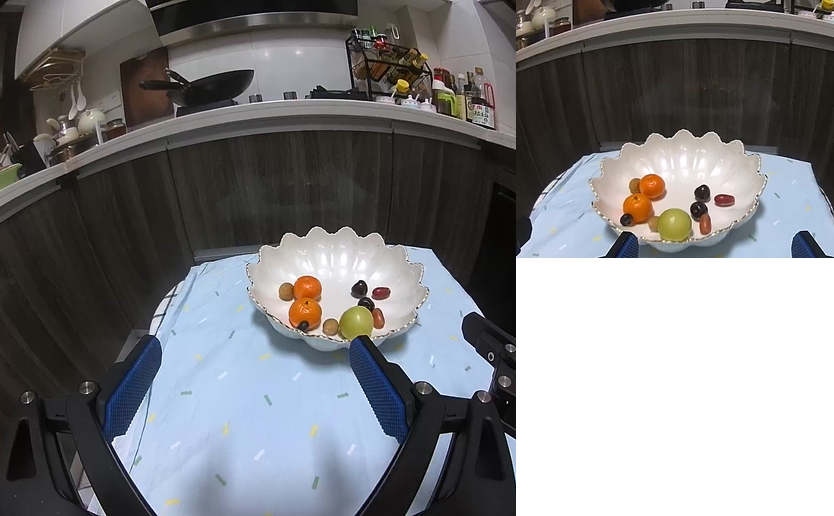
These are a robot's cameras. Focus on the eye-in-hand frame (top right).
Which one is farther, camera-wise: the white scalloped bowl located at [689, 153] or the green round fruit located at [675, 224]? the white scalloped bowl
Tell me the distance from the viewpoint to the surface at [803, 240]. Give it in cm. around 8.4 cm
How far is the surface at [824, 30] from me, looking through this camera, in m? around 0.449 m
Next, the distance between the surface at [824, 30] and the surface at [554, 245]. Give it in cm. around 73.2 cm
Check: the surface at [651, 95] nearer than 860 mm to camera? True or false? true
